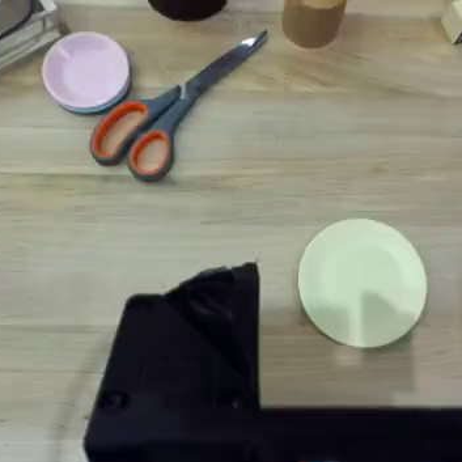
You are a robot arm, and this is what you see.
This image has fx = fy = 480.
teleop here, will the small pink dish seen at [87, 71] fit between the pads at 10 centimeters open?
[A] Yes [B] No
[A]
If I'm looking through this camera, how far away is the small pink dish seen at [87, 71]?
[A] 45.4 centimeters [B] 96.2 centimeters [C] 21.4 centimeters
[A]
